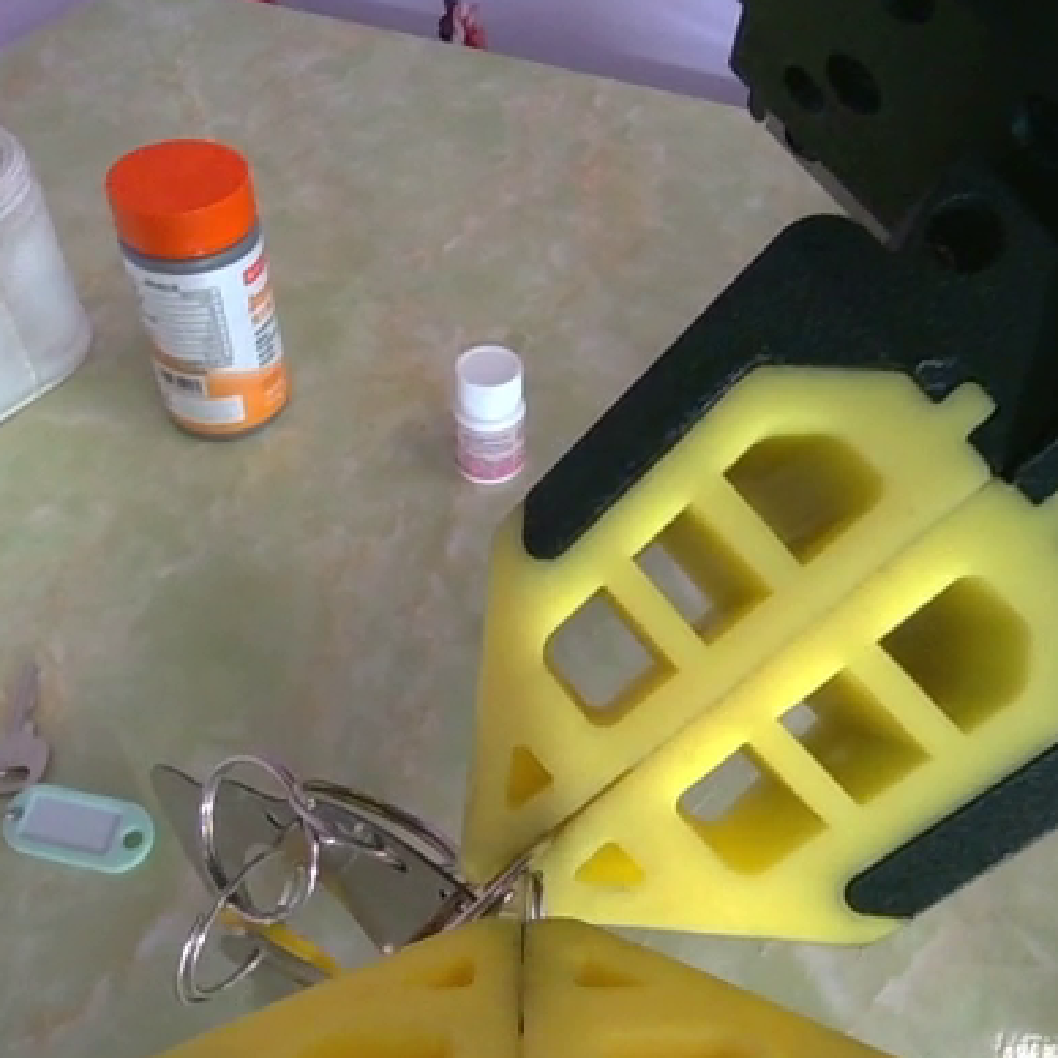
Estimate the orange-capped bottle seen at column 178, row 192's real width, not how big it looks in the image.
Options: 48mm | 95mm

48mm

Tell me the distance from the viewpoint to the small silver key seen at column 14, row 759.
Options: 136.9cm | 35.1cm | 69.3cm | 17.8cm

35.1cm

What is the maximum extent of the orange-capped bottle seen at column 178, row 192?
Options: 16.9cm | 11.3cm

11.3cm

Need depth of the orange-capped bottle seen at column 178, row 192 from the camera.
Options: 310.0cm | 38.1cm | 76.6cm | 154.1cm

38.1cm

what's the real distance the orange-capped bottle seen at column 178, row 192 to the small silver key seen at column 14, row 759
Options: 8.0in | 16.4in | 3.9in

8.0in

